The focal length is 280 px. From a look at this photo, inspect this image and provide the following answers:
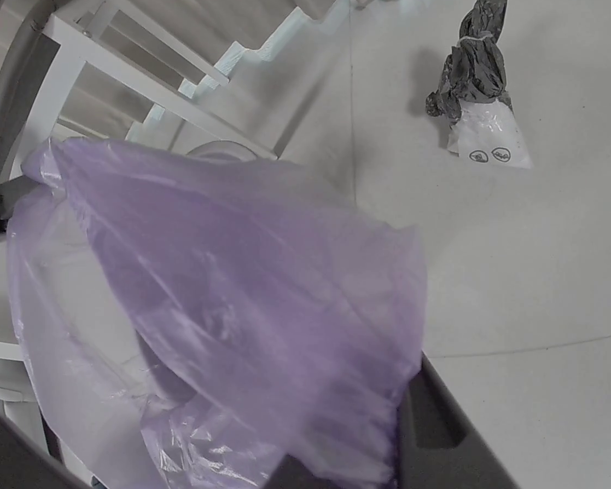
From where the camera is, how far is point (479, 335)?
0.955 ft

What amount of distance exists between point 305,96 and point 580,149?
0.493 meters

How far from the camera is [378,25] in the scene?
0.450 m

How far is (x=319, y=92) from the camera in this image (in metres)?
0.505

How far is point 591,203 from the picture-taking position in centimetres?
22.0

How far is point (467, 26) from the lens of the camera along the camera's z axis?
0.188 meters

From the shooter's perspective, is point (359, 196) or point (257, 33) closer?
point (359, 196)

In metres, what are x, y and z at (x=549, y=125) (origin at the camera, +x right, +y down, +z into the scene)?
(0.312, -0.148, 0.254)

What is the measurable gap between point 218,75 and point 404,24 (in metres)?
0.509

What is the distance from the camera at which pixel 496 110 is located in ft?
0.779

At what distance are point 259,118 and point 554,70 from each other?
575mm

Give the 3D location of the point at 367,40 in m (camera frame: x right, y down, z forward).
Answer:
(0.105, -0.399, 0.458)

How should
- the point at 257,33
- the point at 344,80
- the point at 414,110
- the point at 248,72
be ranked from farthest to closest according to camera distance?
the point at 248,72, the point at 257,33, the point at 344,80, the point at 414,110

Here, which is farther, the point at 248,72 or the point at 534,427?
the point at 248,72

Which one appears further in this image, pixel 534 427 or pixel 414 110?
pixel 414 110

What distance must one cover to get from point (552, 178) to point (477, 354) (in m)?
0.238

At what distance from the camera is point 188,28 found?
63.2 centimetres

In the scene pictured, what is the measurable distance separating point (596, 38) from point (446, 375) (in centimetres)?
54.4

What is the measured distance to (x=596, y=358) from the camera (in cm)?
20.2

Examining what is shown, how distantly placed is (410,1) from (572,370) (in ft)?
2.244

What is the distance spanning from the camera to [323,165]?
468mm

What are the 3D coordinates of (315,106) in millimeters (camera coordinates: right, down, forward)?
(10, -260, 504)

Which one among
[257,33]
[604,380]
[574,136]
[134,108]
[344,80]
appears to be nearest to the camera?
[604,380]
